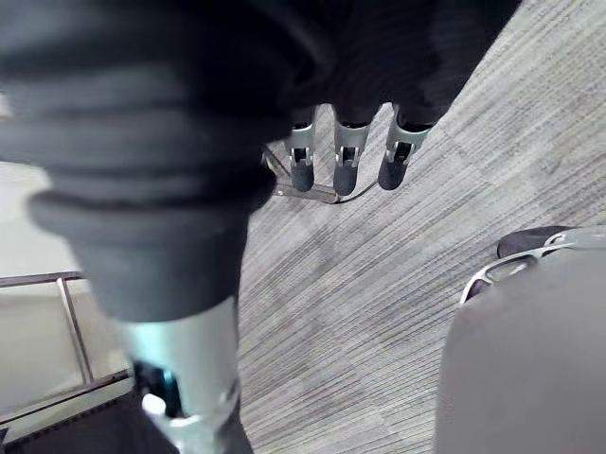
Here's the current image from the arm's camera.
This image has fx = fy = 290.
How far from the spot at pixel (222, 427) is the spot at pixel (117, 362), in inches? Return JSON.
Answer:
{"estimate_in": 47.3}
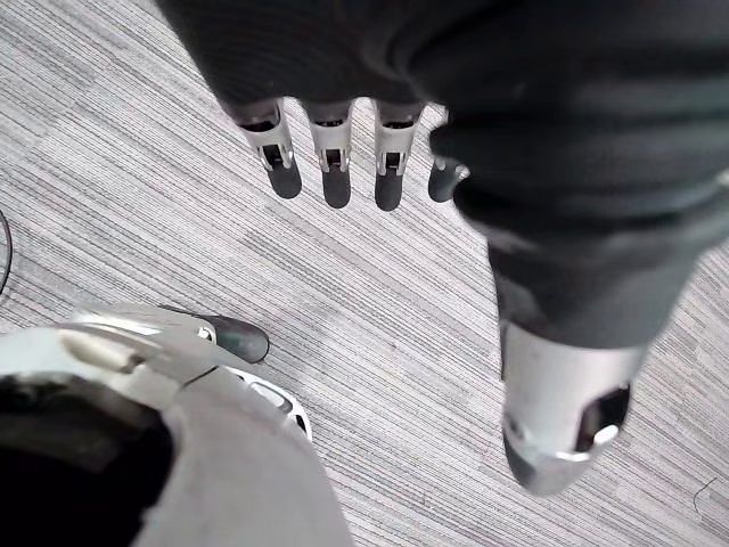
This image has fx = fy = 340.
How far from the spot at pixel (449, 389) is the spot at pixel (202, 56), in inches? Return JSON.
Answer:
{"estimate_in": 24.6}
